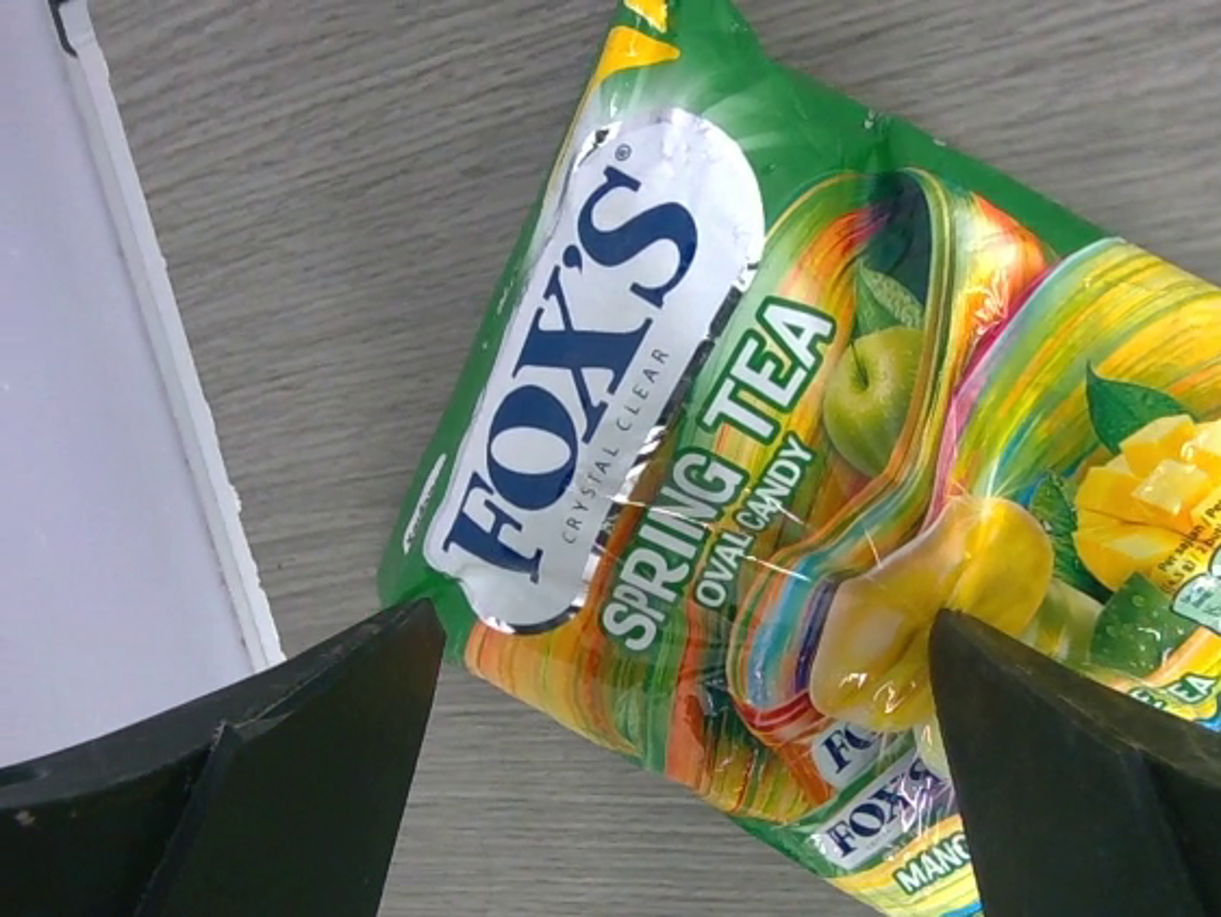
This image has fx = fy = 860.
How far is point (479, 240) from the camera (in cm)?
17.1
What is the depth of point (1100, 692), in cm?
10.3
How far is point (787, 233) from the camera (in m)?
0.123
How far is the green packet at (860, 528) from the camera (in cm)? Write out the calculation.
Physical size ≈ 10.8 cm
Edge pixels: (711, 801), (1041, 199)
Apparent size = sqrt((1041 - 711)^2 + (801 - 199)^2) = 687 px
Distance = focal length * physical size / apparent size = 860 * 10.8 / 687 = 13.5 cm
